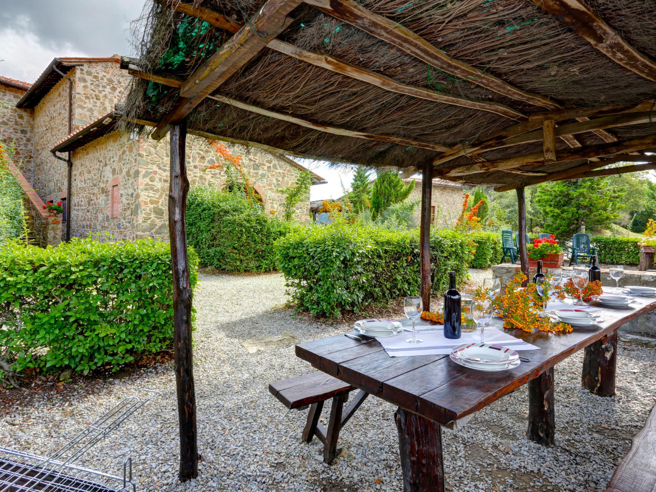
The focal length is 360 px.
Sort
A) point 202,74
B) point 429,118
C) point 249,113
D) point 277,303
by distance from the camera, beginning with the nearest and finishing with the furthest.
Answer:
point 202,74
point 249,113
point 429,118
point 277,303

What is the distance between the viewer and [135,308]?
10.2 ft

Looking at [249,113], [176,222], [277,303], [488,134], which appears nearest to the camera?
[176,222]

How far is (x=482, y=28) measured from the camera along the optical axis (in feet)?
5.51

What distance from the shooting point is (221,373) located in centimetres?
329

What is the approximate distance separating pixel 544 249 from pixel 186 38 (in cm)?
671

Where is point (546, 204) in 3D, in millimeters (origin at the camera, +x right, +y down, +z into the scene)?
(9030, -1716, 14773)

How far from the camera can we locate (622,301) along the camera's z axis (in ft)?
8.64

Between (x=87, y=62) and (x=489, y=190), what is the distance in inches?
481

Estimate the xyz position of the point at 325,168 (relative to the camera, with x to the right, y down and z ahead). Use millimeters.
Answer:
(-21, -771, 3529)

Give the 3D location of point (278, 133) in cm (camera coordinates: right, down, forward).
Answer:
(-39, -90, 285)

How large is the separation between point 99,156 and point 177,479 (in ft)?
34.6

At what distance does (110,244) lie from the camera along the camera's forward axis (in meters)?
3.33

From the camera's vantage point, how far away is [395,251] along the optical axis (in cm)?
552

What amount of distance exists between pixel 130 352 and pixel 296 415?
1763 millimetres

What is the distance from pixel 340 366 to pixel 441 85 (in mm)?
1869

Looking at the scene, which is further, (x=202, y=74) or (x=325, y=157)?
(x=325, y=157)

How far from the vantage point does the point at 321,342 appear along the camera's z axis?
1.81m

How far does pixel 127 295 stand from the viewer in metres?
3.04

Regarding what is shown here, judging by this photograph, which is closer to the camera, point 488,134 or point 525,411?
point 525,411

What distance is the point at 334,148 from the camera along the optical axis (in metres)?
3.27

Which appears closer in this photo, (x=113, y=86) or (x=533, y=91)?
(x=533, y=91)

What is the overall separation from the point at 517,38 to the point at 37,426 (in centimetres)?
368
